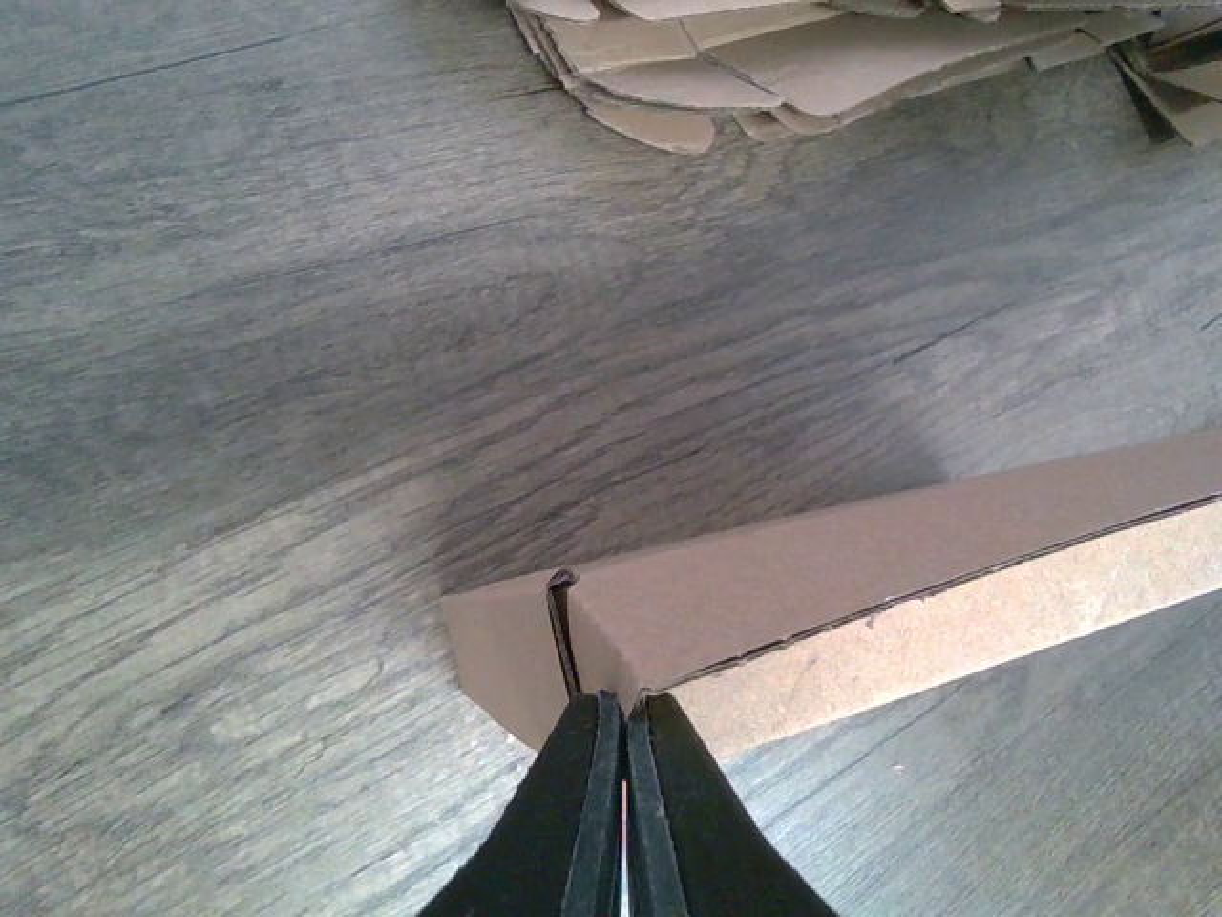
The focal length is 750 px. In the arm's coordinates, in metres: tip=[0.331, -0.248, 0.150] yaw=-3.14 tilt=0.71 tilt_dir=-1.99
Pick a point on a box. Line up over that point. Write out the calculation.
Box: at (787, 625)
Going straight down, the gripper lands at: (541, 701)
Offset right in the image ≈ 0.019 m
Offset up in the image ≈ 0.014 m
Image right, in the arm's axes = (cos(yaw), sin(yaw)) = (cos(-3.14), sin(-3.14)) = (-1.000, -0.002)
Image up, in the arm's axes = (-sin(yaw), cos(yaw)) = (0.002, -1.000)
Move = offset right × image right + offset up × image up = 0.019 × (-1.000, -0.002) + 0.014 × (0.002, -1.000) = (-0.019, -0.014) m
Goal = tip + move = (0.331, -0.248) + (-0.019, -0.014) = (0.312, -0.262) m
Distance to move = √((-0.019)² + (-0.014)²) = 0.024 m
Already lined up (within 0.02 m)? 0.024 ≥ 0.02, so no
